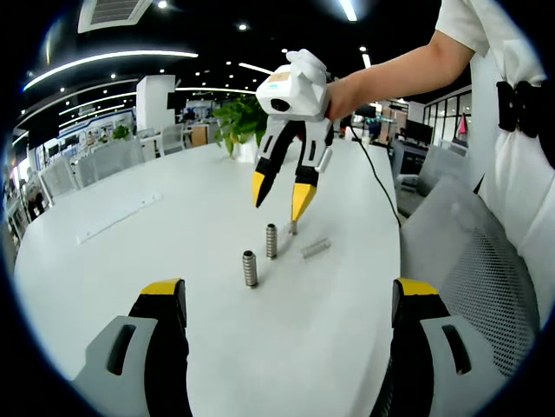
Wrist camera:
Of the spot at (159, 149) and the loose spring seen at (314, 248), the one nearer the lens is the loose spring seen at (314, 248).
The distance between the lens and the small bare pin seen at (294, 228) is 32 cm.
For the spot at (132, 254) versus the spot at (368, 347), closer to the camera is the spot at (368, 347).
